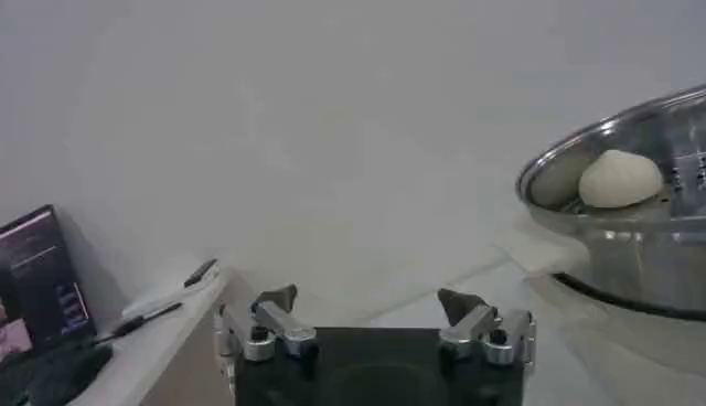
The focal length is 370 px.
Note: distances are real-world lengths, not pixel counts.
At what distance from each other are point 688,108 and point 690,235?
270 millimetres

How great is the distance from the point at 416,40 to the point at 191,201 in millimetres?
491

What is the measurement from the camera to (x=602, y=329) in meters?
0.313

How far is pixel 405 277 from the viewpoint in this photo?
2.195 ft

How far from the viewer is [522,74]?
58.4 centimetres

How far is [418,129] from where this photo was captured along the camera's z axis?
2.021 ft

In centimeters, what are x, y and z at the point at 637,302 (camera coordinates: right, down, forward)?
(20.4, 6.8, 26.0)

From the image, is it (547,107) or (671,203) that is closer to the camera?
(671,203)

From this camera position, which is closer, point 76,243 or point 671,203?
point 671,203

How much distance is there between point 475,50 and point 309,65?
272 mm

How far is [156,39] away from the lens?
0.622 meters

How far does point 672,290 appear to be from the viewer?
0.774 ft

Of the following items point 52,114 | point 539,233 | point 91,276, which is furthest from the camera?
point 91,276

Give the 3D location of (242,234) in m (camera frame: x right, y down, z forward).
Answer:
(-0.211, 0.050, 0.686)

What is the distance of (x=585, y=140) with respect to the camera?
0.421 meters

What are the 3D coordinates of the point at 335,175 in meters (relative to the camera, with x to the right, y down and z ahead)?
(-0.032, -0.056, 0.645)

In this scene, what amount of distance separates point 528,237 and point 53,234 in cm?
82.0

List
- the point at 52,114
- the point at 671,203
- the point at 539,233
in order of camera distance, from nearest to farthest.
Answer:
the point at 539,233 < the point at 671,203 < the point at 52,114

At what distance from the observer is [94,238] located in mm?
718

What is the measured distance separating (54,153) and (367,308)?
662 mm

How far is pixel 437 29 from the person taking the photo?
0.579m

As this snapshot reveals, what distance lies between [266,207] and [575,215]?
51.6 centimetres

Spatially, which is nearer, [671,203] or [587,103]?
[671,203]
